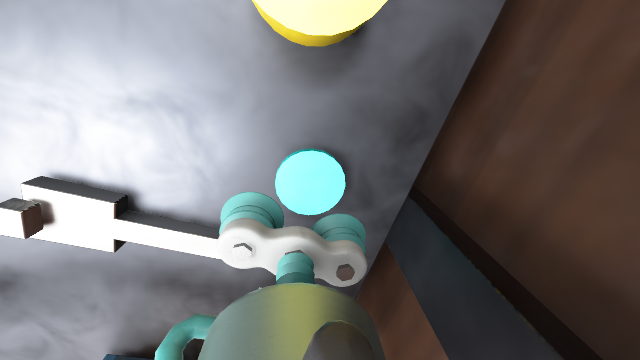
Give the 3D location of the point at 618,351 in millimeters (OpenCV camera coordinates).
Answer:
(158, 91, 125)

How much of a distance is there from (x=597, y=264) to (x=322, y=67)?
0.728ft

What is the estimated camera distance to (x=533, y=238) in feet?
0.582

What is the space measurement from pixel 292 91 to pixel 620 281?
0.238 meters

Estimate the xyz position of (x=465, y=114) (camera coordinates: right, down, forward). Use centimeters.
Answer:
(17.2, -7.8, 28.1)

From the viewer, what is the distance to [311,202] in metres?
0.229

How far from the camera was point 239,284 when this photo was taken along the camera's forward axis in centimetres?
27.2

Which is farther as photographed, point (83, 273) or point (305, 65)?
point (83, 273)

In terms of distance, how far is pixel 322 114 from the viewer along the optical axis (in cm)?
20.5

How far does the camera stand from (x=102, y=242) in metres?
0.217

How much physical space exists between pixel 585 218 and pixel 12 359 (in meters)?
0.598

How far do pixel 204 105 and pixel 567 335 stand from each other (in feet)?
0.883

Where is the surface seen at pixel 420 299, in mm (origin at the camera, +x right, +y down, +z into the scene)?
(81, 96, 190)

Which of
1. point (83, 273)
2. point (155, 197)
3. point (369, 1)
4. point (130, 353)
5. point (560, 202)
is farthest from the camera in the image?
point (130, 353)

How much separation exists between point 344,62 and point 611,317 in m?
0.229

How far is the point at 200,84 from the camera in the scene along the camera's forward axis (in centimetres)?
18.9

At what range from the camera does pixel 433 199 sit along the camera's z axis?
11.65 inches

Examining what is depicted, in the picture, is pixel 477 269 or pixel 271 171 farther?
pixel 271 171

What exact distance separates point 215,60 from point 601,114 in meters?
0.274

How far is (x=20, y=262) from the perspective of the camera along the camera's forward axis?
239 mm

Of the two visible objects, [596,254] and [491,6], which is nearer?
[596,254]

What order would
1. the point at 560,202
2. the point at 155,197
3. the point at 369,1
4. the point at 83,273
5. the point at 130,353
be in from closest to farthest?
the point at 369,1 < the point at 560,202 < the point at 155,197 < the point at 83,273 < the point at 130,353

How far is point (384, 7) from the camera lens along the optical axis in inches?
7.02
